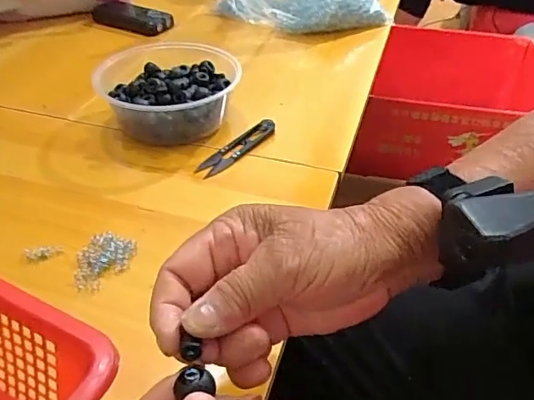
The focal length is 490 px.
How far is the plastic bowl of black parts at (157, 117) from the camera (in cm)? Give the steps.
Endpoints: (91, 77), (241, 77)
Actual size ≈ 15.6 cm
Apparent size = 241 - 91 = 150 px
Depth = focal length × actual size / apparent size = 490 × 15.6 / 150 = 51.0 cm
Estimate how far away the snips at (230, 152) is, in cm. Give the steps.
Endpoints: (195, 173), (272, 120)
Actual size ≈ 9.1 cm
Apparent size = √((272 - 195)² + (173 - 120)²) = 93 px
Depth = focal length × actual size / apparent size = 490 × 9.1 / 93 = 47.9 cm
